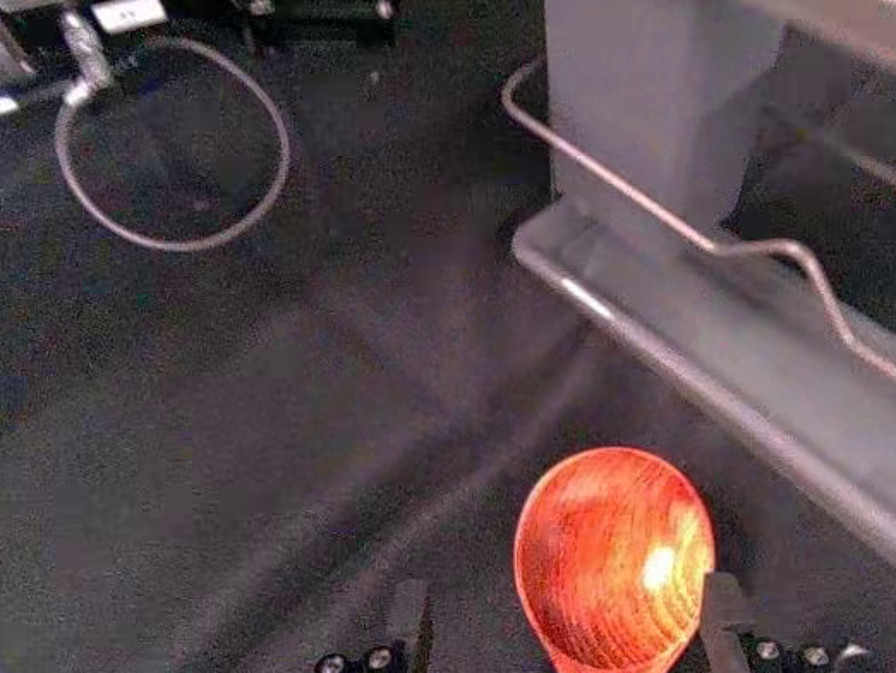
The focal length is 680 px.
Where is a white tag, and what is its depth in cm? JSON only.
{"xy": [129, 12], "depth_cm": 23.6}
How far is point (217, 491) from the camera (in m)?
0.26
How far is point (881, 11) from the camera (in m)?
0.12
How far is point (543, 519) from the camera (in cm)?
21.5
